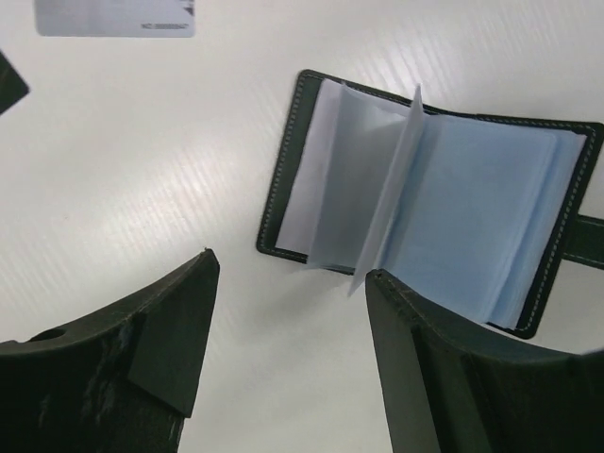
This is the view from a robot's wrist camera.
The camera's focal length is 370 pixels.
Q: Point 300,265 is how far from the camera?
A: 21.8 centimetres
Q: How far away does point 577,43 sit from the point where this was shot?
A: 20.2 centimetres
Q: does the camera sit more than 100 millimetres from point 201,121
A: yes
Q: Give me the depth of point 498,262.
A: 18.5 centimetres
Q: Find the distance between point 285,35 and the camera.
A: 20.1 centimetres
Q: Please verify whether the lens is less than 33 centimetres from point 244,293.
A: yes
